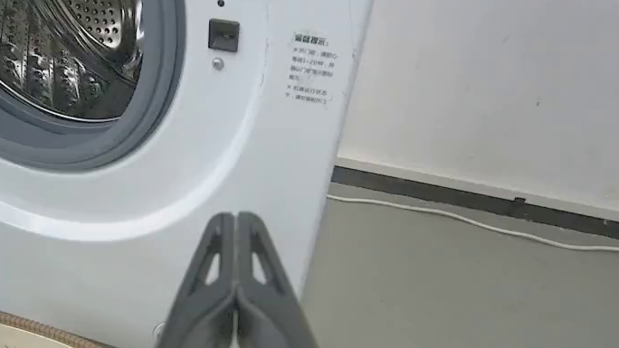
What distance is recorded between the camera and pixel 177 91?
1.171 ft

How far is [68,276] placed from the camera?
0.49 meters

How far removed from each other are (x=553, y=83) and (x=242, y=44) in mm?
690

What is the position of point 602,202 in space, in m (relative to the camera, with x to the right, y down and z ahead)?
(0.550, 0.056, 0.951)

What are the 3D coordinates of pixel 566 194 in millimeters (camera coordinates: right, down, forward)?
(486, 42, 951)

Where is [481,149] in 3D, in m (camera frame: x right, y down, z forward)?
(0.320, -0.045, 0.923)

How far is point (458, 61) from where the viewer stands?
32.99 inches

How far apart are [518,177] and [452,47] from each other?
299mm

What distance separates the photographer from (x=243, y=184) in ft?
1.22

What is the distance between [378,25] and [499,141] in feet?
1.04

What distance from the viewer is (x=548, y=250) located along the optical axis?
0.93 meters

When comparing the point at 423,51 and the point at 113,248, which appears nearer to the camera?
the point at 113,248

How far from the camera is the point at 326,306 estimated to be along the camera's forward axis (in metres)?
0.73

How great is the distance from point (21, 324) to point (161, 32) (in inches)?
14.53

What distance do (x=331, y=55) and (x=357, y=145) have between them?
653mm

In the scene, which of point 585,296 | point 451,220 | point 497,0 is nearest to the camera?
point 497,0

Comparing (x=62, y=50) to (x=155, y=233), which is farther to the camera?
(x=62, y=50)

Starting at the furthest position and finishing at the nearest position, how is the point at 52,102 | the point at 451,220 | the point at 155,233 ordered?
the point at 451,220, the point at 52,102, the point at 155,233

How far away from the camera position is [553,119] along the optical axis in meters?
0.88

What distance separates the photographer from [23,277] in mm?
510

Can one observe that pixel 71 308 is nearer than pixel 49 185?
No

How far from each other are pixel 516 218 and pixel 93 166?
0.85m

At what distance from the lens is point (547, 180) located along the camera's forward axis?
0.94 metres
